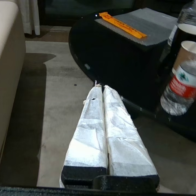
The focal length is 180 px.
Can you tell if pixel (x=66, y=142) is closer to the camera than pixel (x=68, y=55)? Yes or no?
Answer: yes
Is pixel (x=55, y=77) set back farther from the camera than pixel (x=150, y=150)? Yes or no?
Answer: yes
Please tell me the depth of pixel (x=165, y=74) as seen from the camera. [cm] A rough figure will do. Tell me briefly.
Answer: Close to 59 centimeters.
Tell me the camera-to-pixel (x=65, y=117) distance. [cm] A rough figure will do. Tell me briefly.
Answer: The camera is 93 centimeters from pixel (x=65, y=117).
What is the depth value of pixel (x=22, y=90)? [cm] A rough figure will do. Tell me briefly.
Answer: 103 centimeters.
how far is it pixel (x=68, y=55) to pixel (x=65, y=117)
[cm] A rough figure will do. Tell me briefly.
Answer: It comes to 63 centimeters.
